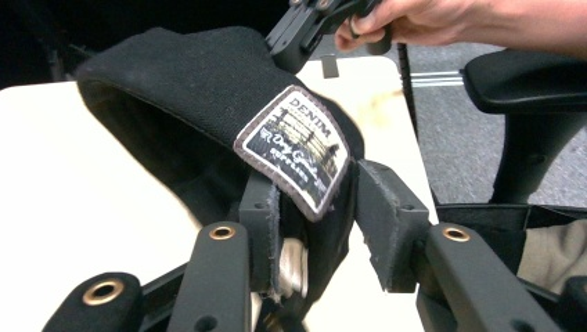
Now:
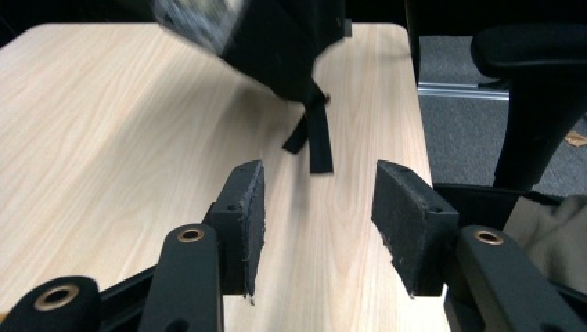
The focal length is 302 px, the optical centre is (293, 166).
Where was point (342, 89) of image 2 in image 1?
hidden
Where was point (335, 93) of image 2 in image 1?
hidden
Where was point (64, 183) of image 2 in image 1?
[67, 294]
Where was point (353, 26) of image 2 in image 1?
[340, 64]
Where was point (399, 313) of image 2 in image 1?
out of view
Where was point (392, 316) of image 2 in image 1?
out of view
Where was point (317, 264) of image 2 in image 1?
out of view
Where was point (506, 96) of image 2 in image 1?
hidden
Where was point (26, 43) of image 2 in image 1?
out of view
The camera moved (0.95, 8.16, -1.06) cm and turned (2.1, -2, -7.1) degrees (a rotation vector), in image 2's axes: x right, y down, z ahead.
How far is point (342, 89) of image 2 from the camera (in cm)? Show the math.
Same point in image 1: hidden, so can't triangulate
Estimated depth ~ 33.5 cm
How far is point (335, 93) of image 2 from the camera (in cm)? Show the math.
Same point in image 1: hidden, so can't triangulate
Estimated depth ~ 33.1 cm
